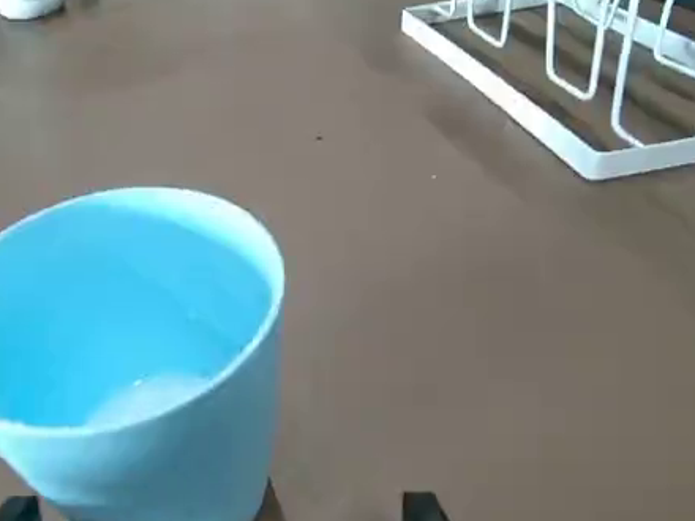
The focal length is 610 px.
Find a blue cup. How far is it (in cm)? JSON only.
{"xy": [103, 340], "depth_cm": 17.7}
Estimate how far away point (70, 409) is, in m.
0.176
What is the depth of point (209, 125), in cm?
36.4
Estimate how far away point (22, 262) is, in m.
0.149
